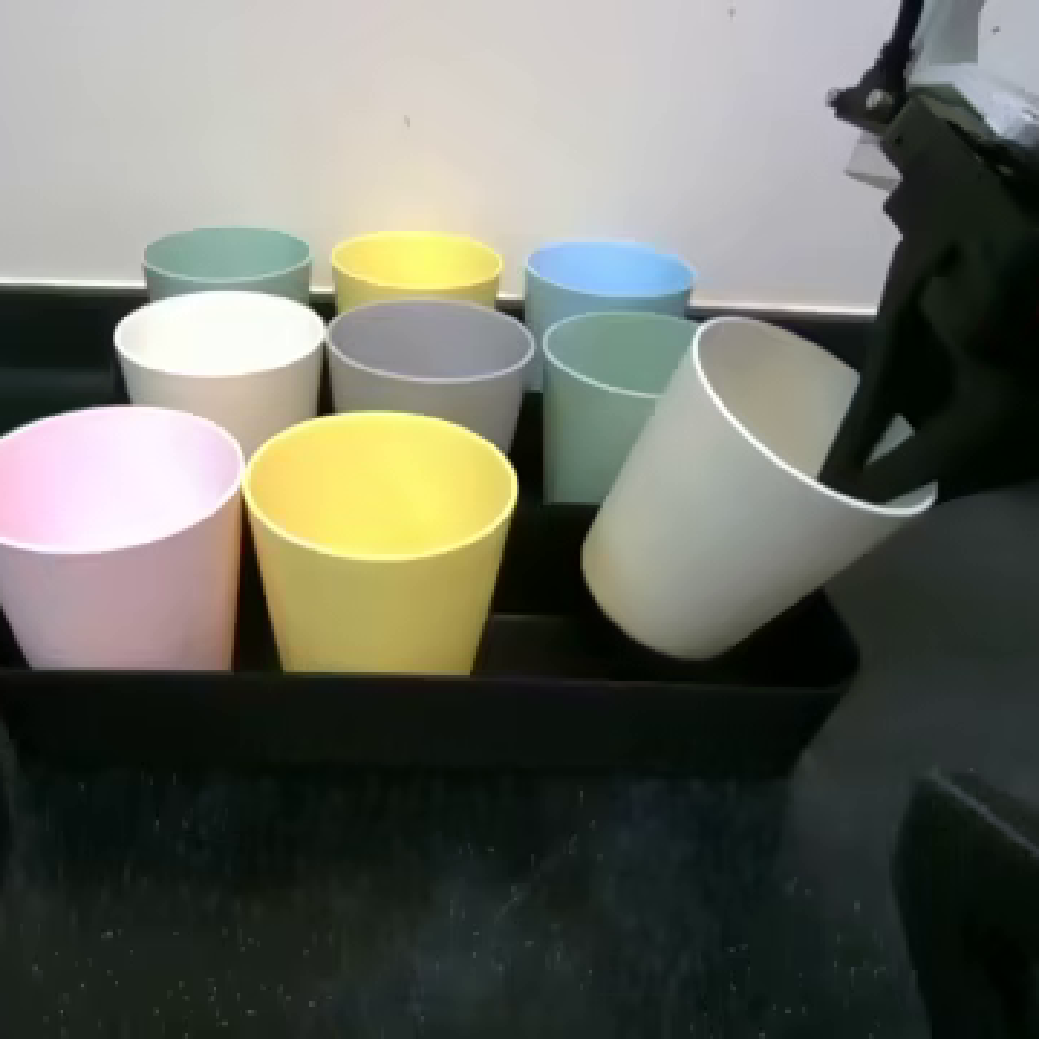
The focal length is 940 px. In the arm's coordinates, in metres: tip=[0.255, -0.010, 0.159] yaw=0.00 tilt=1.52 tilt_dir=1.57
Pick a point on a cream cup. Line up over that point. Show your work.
Cream cup: pixel (728, 500)
Going straight down, the gripper lands: below the image
Error right in the image ≈ 0.074 m
Error up in the image ≈ 0.148 m
Image right, in the arm's axes = (cos(yaw), sin(yaw)) = (cos(0.00), sin(0.00)) = (1.000, 0.000)
Image up, in the arm's axes = (-sin(yaw), cos(yaw)) = (0.000, 1.000)
Move = error right × image right + error up × image up = 0.074 × (1.000, 0.000) + 0.148 × (0.000, 1.000) = (0.074, 0.148) m
New position = tip + move = (0.255, -0.010) + (0.074, 0.148) = (0.329, 0.138) m
Length of the move = √(0.074² + 0.148²) = 0.165 m
Lined up to begin with (within 0.02 m)? 0.165 ≥ 0.02, so no
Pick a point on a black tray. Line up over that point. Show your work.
Black tray: pixel (370, 708)
Going straight down, the gripper lands: below the image
Error right in the image ≈ -0.014 m
Error up in the image ≈ 0.134 m
Image right, in the arm's axes = (cos(yaw), sin(yaw)) = (cos(0.00), sin(0.00)) = (1.000, 0.000)
Image up, in the arm's axes = (-sin(yaw), cos(yaw)) = (0.000, 1.000)
Move = error right × image right + error up × image up = -0.014 × (1.000, 0.000) + 0.134 × (0.000, 1.000) = (-0.014, 0.134) m
New position = tip + move = (0.255, -0.010) + (-0.014, 0.134) = (0.241, 0.124) m
Length of the move = √((-0.014)² + 0.134²) = 0.135 m
Lined up to begin with (within 0.02 m)? 0.135 ≥ 0.02, so no
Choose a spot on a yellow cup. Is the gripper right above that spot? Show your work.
Yellow cup: pixel (382, 535)
Going straight down, the gripper lands: below the image
Error right in the image ≈ -0.016 m
Error up in the image ≈ 0.192 m
Image right, in the arm's axes = (cos(yaw), sin(yaw)) = (cos(0.00), sin(0.00)) = (1.000, 0.000)
Image up, in the arm's axes = (-sin(yaw), cos(yaw)) = (0.000, 1.000)
Move = error right × image right + error up × image up = -0.016 × (1.000, 0.000) + 0.192 × (0.000, 1.000) = (-0.016, 0.192) m
New position = tip + move = (0.255, -0.010) + (-0.016, 0.192) = (0.239, 0.182) m
Length of the move = √((-0.016)² + 0.192²) = 0.193 m
Lined up (within 0.02 m)? 0.193 ≥ 0.02, so no
